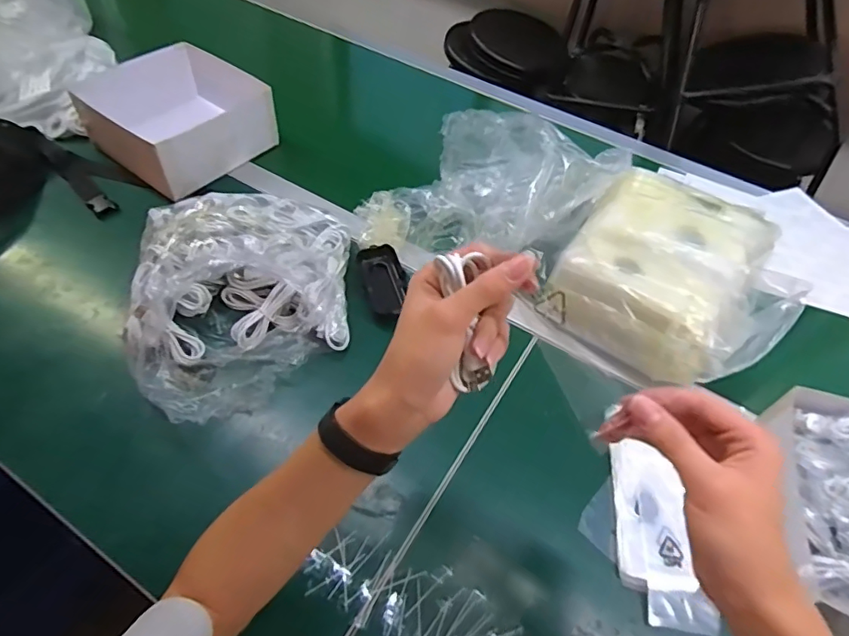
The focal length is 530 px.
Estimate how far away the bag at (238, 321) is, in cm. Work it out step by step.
Endpoints: (222, 192), (222, 418)
True span ≈ 25.7 cm
Span in the image = 418 − 192 = 226 px
Distance from the camera = focal length × true span / span in the image = 530 × 25.7 / 226 = 60.3 cm
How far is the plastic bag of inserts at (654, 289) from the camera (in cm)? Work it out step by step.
Endpoints: (586, 218), (772, 348)
True span ≈ 26.9 cm
Span in the image = √((772 − 586)² + (348 − 218)²) = 227 px
Distance from the camera = focal length × true span / span in the image = 530 × 26.9 / 227 = 62.8 cm
